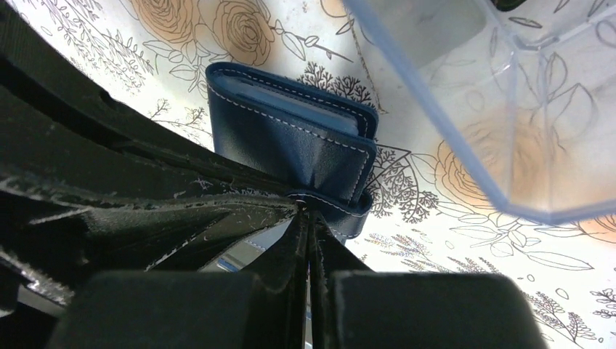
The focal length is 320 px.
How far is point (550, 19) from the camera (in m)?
0.08
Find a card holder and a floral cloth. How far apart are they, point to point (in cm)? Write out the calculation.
Card holder: at (293, 131), depth ≈ 12.5 cm
Floral cloth: at (142, 43), depth ≈ 15.3 cm
Offset in the image plane ≈ 8.9 cm
Depth offset = 15.3 - 12.5 = 2.8 cm
Distance = √(offset in the image plane² + depth offset²) = √(8.9² + 2.8²) = 9.3 cm
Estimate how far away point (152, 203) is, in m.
0.08
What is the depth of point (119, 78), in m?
0.18
